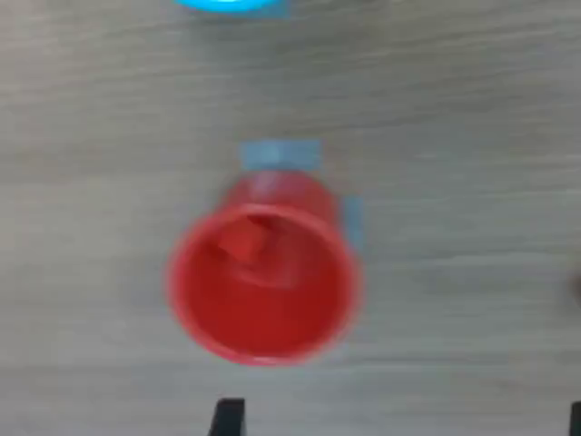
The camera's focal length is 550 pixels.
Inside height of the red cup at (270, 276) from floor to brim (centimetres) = 6.8
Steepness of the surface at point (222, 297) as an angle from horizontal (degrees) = 88
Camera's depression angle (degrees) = 64
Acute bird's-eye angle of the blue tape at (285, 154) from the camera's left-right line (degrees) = 1
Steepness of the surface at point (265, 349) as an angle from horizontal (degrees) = 90
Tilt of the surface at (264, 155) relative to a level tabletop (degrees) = 0
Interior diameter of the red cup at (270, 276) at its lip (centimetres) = 8.6
